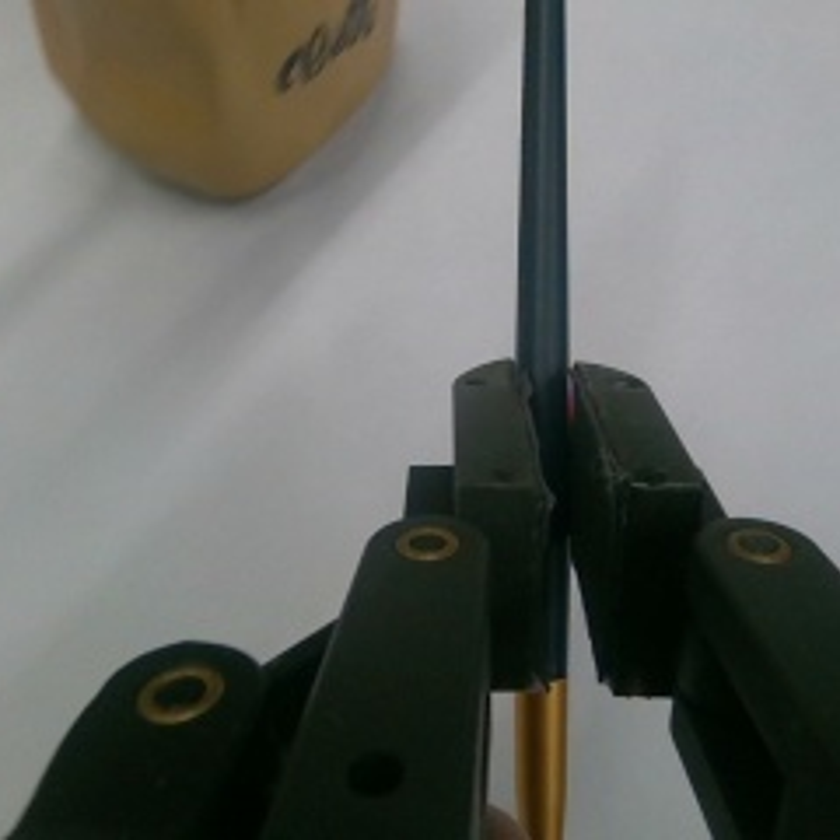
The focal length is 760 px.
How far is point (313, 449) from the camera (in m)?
0.16
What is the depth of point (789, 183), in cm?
19.4
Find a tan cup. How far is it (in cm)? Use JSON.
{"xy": [222, 82], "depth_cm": 14.9}
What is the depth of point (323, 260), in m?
0.18
